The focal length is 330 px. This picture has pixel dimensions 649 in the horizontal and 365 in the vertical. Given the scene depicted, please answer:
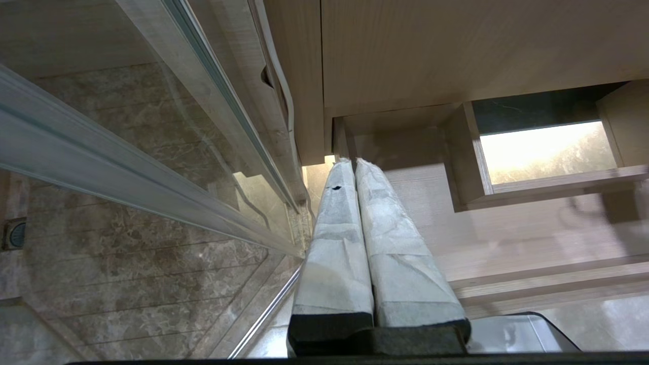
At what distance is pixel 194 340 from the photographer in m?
0.901

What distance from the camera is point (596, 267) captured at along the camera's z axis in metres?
0.722

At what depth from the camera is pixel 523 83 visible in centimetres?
56.6

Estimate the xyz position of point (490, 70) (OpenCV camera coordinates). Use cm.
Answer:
(26.0, -18.7, 49.6)

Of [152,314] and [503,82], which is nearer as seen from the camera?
[503,82]

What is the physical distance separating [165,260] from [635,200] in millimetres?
1212

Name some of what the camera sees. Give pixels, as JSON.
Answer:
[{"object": "glass shower panel", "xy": [127, 152]}]

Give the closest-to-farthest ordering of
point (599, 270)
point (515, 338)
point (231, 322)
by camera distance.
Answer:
point (599, 270)
point (515, 338)
point (231, 322)

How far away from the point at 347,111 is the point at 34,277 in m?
1.024

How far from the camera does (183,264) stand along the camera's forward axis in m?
0.956

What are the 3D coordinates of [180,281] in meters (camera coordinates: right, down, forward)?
(-0.399, 0.253, 0.942)

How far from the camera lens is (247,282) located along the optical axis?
94.5 cm

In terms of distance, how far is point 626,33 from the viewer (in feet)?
1.454

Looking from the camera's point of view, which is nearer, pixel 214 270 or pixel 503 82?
pixel 503 82

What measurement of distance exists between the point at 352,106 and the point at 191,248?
66.2 centimetres

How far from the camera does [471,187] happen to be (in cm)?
68.6

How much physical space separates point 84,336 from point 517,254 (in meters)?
1.141

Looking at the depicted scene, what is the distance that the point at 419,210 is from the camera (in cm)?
74.8
